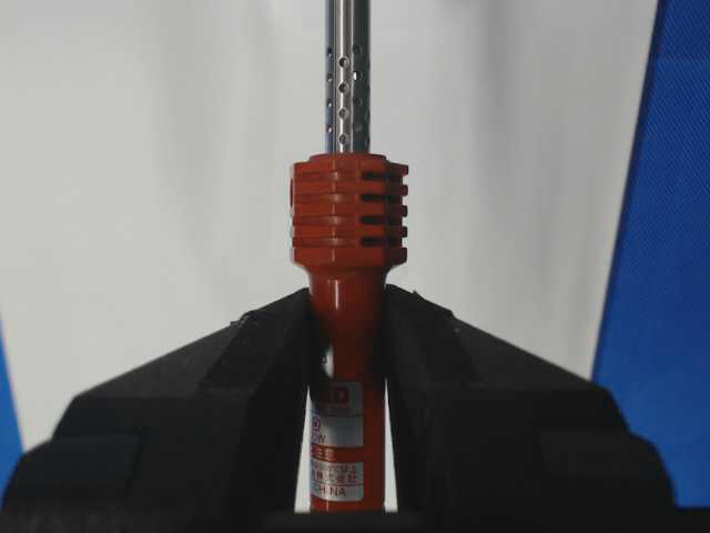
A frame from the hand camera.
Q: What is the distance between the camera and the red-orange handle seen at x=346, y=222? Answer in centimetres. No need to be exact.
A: 14
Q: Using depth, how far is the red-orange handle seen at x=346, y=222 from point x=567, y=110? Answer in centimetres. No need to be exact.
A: 15
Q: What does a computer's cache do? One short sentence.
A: A cache keeps frequently used data close at hand so it can be accessed faster.
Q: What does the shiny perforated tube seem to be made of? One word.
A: Metal
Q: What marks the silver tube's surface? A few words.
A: Rows of small round holes
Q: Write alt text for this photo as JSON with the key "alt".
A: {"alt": "A black gripper holding a tool with a red-orange ridged handle and a silver tube, above a white surface with blue at the sides."}
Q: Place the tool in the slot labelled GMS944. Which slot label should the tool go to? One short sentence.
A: The tool should go to the slot labelled GMS944.
